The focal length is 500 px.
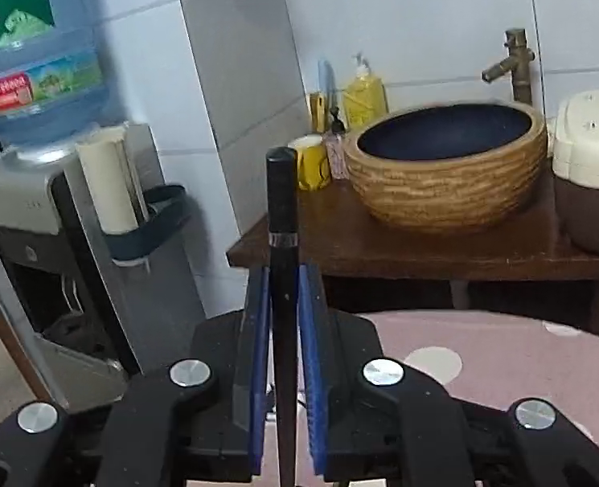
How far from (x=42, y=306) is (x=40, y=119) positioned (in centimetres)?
45.8

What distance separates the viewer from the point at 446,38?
1.013 meters

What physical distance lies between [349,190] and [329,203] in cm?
6.5

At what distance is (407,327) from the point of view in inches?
25.56

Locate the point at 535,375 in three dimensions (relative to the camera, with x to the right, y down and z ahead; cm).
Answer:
(26.7, 16.2, 51.1)

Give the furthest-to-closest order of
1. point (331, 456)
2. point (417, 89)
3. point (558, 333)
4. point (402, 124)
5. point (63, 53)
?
point (417, 89), point (402, 124), point (63, 53), point (558, 333), point (331, 456)

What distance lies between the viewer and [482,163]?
0.719 meters

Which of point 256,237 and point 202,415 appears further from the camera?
point 256,237

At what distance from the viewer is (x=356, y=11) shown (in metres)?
1.065

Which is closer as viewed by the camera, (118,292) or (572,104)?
(572,104)

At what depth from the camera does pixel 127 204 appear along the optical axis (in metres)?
0.817

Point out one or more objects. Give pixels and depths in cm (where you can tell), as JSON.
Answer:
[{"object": "basin", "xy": [451, 163], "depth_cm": 73.4}, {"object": "wooden stand", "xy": [443, 255], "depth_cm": 77.7}, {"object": "cup", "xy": [310, 161], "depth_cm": 112.2}, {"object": "bottle", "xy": [33, 42], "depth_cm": 73.2}, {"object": "dark chopstick", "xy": [284, 356], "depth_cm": 12.6}, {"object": "water dispenser", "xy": [57, 195]}]

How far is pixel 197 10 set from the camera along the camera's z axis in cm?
84.0

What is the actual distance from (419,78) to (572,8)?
15.85 inches

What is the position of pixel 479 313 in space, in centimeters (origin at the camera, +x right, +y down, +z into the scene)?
(24.0, 10.1, 63.3)

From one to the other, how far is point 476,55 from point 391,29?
20.9 centimetres

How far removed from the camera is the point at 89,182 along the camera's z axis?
795 mm

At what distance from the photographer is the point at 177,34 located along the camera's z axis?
833 millimetres
